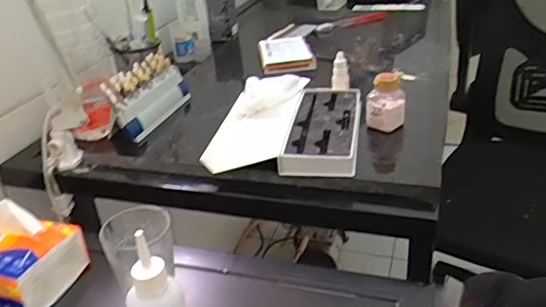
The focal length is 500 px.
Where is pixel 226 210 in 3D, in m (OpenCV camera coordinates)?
(-0.058, 0.071, 0.625)

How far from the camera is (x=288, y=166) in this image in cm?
60.1

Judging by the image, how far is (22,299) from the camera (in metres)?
0.50

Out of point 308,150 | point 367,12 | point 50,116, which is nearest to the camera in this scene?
point 308,150

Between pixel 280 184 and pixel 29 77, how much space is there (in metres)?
0.39

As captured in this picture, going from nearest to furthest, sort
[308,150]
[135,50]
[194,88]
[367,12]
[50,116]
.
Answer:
1. [308,150]
2. [50,116]
3. [135,50]
4. [194,88]
5. [367,12]

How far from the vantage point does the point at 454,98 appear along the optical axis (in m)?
1.27

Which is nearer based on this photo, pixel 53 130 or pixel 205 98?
pixel 53 130

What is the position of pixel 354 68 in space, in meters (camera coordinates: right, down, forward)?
(0.147, -0.154, 0.913)

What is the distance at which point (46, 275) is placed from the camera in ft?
1.71

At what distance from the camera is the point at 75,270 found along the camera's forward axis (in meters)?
0.56

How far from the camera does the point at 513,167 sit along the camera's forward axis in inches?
49.92

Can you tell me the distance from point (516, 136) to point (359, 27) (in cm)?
48.4

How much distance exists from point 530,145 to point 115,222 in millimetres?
1108

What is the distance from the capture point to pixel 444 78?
85.7cm

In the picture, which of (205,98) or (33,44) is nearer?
(33,44)

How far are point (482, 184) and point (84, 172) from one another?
1025 millimetres

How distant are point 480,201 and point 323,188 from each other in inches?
35.02

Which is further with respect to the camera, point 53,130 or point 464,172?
point 464,172

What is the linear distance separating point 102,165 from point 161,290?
0.33 metres

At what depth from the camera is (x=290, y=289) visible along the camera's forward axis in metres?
0.53

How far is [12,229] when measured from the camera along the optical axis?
0.53m

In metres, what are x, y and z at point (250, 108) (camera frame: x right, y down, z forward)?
(-0.033, -0.065, 0.728)
